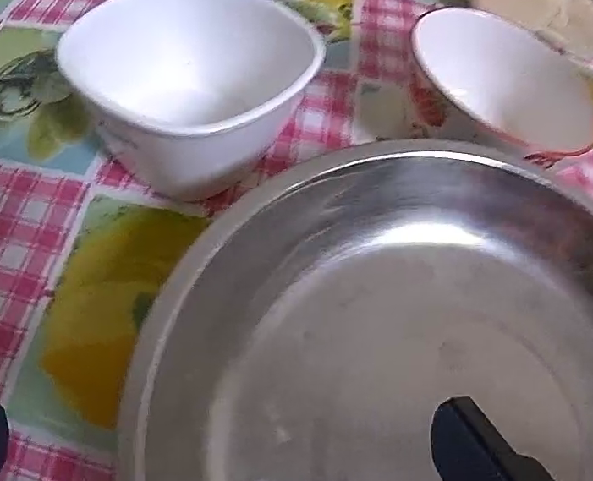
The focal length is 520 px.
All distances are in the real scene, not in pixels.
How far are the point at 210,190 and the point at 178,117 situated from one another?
2.30 inches

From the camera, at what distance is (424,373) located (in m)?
0.187

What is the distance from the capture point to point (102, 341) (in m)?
0.199

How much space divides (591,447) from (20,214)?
0.275m

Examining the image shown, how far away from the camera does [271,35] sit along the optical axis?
24.7 cm

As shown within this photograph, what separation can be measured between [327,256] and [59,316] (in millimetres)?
114

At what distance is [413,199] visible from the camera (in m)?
0.206

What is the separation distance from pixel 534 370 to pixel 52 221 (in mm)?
222

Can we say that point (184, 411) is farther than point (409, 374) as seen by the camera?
No

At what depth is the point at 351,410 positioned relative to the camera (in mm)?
176

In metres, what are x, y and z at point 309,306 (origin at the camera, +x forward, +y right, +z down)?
(0.189, 0.005, 0.024)

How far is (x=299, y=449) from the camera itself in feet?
0.539

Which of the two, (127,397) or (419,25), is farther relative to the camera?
(419,25)

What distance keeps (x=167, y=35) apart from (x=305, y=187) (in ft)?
0.456

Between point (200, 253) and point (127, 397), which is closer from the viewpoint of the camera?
point (127, 397)

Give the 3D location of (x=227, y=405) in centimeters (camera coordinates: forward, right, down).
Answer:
(16.3, -2.2, 5.4)

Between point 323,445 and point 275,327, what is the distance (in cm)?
4.5

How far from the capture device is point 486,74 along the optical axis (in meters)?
0.294

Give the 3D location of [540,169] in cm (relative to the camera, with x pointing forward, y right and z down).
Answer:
(20.7, 10.7, -3.1)

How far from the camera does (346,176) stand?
0.189 meters

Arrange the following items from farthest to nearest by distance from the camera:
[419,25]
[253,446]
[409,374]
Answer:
[419,25] > [409,374] > [253,446]

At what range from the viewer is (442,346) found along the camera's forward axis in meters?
0.193

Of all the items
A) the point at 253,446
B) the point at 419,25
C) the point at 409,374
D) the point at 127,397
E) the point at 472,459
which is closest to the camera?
the point at 472,459
